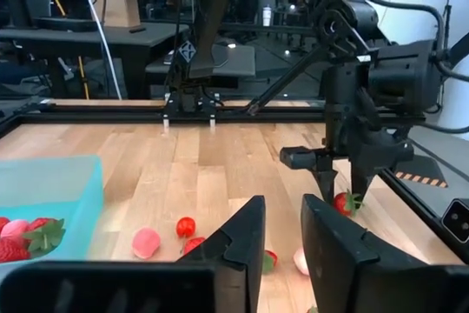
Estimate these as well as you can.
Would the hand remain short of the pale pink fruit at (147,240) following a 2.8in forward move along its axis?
Yes
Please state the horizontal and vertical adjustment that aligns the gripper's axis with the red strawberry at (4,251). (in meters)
Left by 0.269m / down by 0.130m
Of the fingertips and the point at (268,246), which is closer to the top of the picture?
The fingertips
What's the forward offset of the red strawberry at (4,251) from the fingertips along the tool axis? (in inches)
About 5.4in
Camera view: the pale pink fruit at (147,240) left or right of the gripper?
Left
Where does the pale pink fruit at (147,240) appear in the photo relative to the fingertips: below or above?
Below
